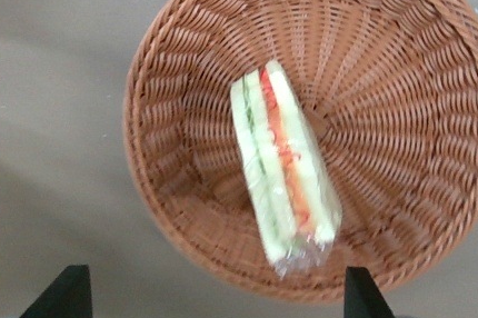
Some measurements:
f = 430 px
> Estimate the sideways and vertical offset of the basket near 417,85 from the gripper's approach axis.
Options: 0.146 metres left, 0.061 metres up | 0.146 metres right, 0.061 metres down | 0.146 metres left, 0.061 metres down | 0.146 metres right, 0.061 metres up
0.146 metres right, 0.061 metres up
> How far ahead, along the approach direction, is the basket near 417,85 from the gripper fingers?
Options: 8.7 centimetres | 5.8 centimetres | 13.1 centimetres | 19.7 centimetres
19.7 centimetres
